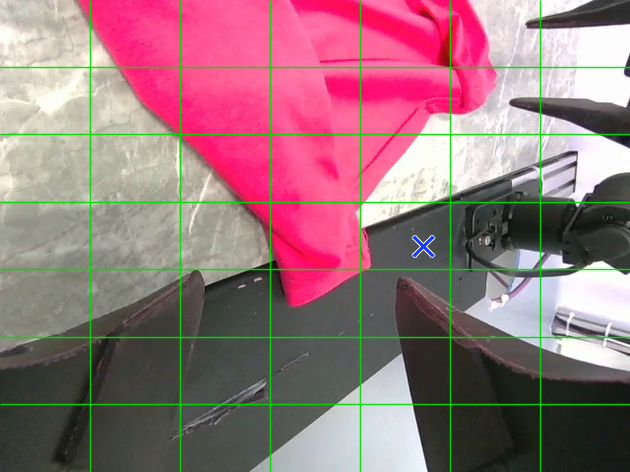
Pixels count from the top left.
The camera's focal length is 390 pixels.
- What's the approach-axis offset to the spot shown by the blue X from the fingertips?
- 131 millimeters
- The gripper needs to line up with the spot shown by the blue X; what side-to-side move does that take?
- Right by 101 millimeters
